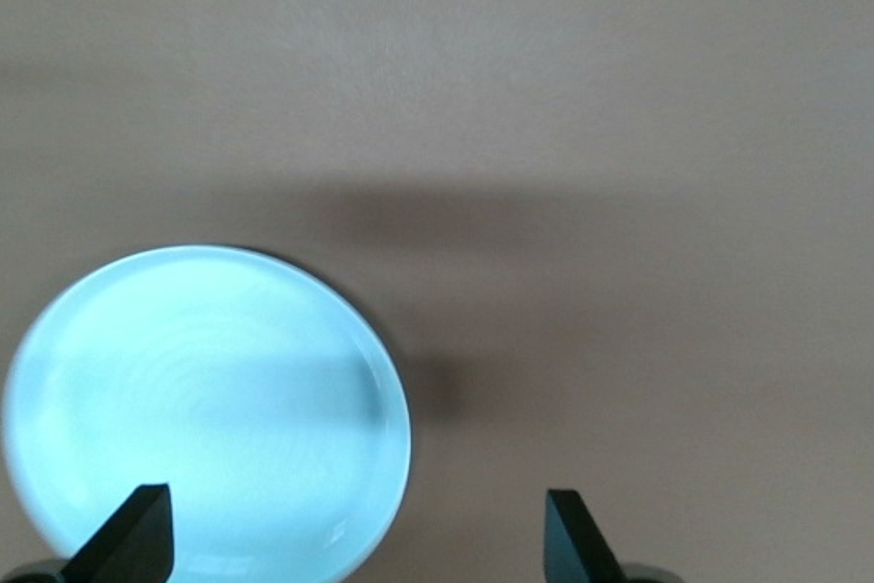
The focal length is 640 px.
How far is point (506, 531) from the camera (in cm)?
32.7
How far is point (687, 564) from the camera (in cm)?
33.2
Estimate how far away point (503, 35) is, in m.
0.276
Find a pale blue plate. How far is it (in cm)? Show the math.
Position in the image: (207, 370)
Opposite edges: (33, 326), (386, 529)
Size in the image = sqrt((386 - 33)^2 + (529 - 326)^2) = 407 px
Physical size ≈ 19.3 cm
Depth = focal length * physical size / size in the image = 640 * 19.3 / 407 = 30.3 cm
